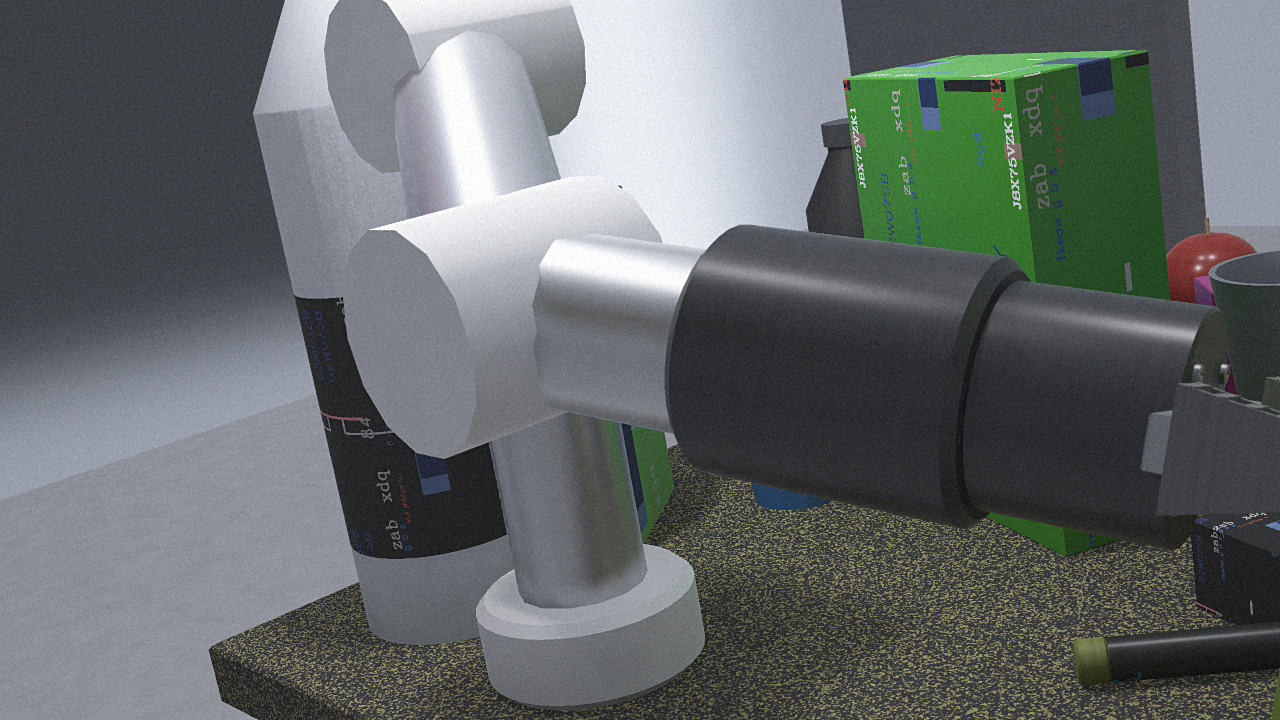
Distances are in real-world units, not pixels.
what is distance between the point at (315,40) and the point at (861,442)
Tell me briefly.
Around 13.5 inches, point to point.
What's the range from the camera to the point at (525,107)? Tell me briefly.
Depth: 20.1 inches.
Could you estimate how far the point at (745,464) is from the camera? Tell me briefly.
Depth: 15.3 inches.
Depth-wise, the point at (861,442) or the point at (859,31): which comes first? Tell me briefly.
The closer one is the point at (861,442).
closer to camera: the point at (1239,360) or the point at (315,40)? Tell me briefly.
The point at (315,40) is in front.
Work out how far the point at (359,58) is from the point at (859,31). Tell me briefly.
Roughly 117.6 inches in a straight line.
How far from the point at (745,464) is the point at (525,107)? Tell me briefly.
Around 7.0 inches, point to point.
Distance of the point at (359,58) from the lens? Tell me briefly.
Looks like 21.9 inches.
